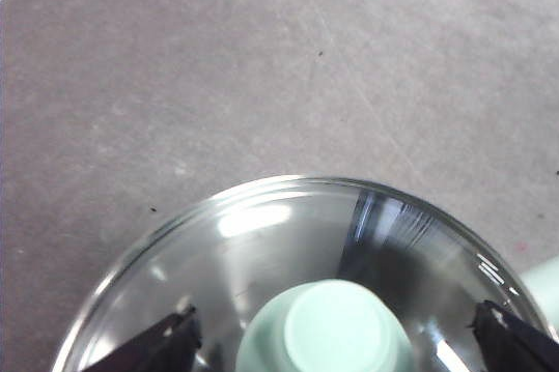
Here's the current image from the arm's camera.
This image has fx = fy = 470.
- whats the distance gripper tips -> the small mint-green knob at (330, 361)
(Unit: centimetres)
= 1.5
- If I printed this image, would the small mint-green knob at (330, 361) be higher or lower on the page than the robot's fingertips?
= lower
